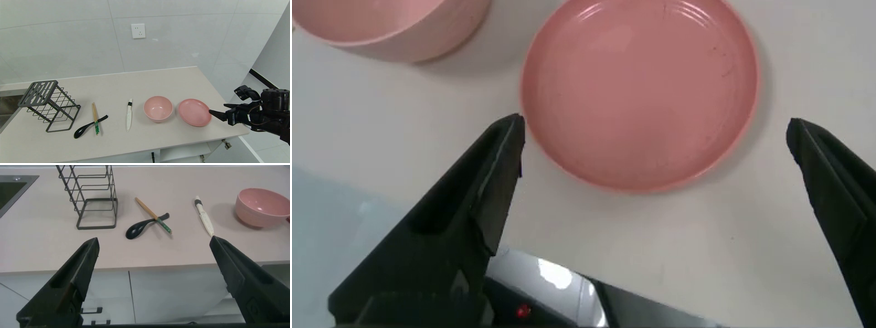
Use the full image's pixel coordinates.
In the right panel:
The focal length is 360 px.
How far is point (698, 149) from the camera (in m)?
0.261
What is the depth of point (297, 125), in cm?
31.3
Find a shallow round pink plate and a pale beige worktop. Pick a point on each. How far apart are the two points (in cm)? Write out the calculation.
Shallow round pink plate: pixel (641, 79), depth: about 29.7 cm
Pale beige worktop: pixel (854, 28), depth: about 29.3 cm
Difference in the image plane: about 18.1 cm
Depth difference = 29.7 - 29.3 = 0.4 cm
Total distance = sqrt(difference in the image plane^2 + depth difference^2) = sqrt(18.1^2 + 0.4^2) = 18.1 cm
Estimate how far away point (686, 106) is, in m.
0.283
